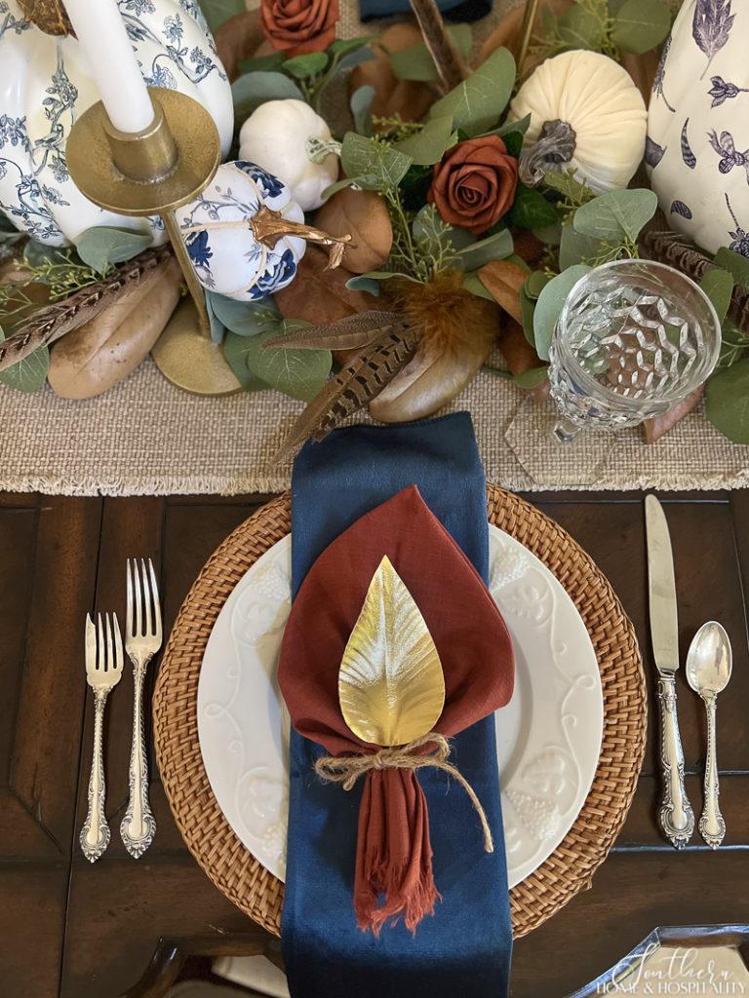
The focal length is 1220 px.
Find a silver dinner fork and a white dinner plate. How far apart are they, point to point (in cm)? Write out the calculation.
Silver dinner fork: pixel (140, 657), depth ≈ 84.8 cm
White dinner plate: pixel (522, 725), depth ≈ 81.3 cm
Offset in the image plane ≈ 26.4 cm
Depth offset = 84.8 − 81.3 = 3.5 cm
Total distance = √(offset in the image plane² + depth offset²) = √(26.4² + 3.5²) = 26.6 cm
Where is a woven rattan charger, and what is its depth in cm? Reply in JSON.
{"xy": [606, 781], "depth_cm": 78.6}
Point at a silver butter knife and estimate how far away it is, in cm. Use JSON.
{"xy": [666, 674], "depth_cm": 84.3}
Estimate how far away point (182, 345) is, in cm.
93.3
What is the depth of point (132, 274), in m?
0.882
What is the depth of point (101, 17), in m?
0.605
